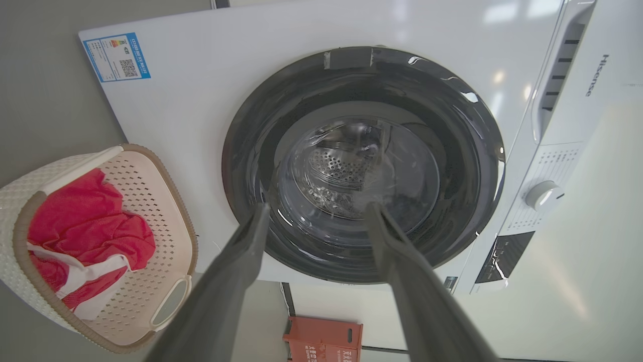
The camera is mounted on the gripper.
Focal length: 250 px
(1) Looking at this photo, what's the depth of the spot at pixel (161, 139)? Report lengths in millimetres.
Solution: Approx. 485 mm.
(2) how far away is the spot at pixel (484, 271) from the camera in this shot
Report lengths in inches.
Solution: Approx. 21.4 in.
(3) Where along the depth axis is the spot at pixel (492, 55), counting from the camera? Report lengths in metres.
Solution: Approx. 0.326 m.
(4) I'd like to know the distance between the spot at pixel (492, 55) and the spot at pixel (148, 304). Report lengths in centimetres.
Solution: Approx. 70.0 cm.
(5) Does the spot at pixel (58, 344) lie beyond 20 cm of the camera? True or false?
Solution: True.
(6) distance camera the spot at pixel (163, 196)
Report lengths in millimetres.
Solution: Approx. 475 mm.
